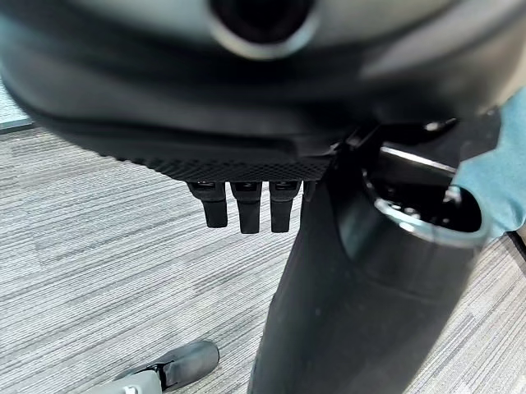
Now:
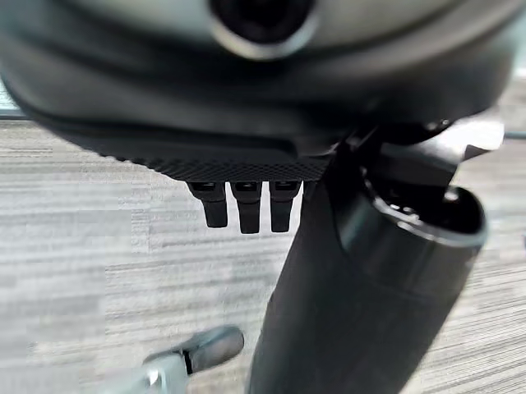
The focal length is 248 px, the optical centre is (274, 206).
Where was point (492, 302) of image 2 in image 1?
hidden
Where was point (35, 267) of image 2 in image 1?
out of view
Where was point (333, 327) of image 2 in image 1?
on the gripper
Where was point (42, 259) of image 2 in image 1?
out of view
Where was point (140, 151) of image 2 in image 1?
on the gripper
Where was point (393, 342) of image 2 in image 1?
on the gripper
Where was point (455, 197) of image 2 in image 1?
on the gripper
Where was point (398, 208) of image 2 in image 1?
on the gripper
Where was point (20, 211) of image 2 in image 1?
out of view
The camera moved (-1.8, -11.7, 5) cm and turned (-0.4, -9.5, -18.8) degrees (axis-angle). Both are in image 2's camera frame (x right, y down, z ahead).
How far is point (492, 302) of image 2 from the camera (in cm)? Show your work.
Same point in image 1: hidden, so can't triangulate
Depth ≈ 71.4 cm
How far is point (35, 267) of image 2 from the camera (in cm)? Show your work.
Same point in image 1: out of view, so can't triangulate
Depth ≈ 48.5 cm
